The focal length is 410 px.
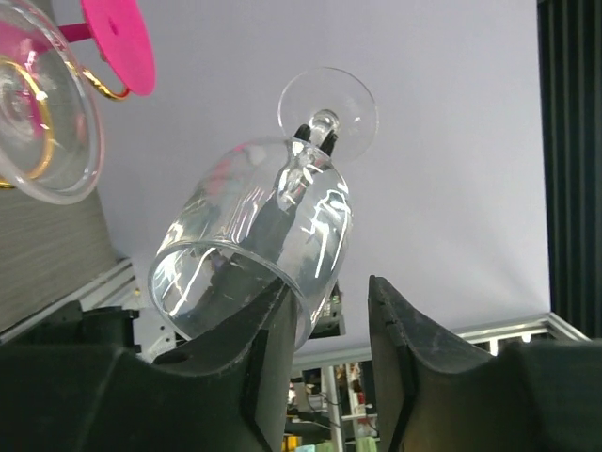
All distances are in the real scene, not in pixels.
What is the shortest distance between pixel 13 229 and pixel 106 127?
321 mm

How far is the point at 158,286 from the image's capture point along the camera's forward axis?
0.14 meters

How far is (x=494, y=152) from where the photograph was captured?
83.8 cm

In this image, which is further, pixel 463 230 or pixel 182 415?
pixel 463 230

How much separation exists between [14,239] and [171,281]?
0.58 m

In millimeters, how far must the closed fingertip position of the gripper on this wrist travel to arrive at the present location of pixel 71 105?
120

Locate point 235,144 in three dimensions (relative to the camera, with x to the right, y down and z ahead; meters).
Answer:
(-0.132, -0.168, 0.854)

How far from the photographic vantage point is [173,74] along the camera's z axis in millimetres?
829

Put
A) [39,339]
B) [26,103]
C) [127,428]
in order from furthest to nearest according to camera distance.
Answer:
1. [39,339]
2. [26,103]
3. [127,428]

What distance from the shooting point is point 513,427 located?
0.03m

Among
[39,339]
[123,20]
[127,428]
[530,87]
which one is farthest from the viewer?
[530,87]

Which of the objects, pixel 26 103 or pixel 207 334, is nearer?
pixel 207 334

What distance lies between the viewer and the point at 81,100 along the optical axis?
17.0cm

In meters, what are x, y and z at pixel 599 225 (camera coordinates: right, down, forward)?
(1.819, -0.003, 2.299)

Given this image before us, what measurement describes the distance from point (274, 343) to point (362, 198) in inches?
31.60

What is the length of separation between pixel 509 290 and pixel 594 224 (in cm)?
198.5

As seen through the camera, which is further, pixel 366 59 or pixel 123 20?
pixel 366 59

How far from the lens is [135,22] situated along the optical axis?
0.25 meters

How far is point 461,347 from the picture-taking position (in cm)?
7.5

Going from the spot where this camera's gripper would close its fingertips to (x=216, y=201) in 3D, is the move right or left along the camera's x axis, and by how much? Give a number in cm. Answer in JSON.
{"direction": "left", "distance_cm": 4.0}

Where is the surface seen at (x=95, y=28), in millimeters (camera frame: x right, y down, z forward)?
(-94, -91, 196)

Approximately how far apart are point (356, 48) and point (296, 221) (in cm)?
75.8

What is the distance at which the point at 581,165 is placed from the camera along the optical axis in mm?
2400

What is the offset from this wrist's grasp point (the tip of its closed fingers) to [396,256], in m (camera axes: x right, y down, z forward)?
(0.204, 0.050, 0.744)

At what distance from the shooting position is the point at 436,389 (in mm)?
46

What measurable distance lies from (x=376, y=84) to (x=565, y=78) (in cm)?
233.5

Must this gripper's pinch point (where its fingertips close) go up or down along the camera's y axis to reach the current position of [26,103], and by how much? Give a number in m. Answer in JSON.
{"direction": "up", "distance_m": 0.060}
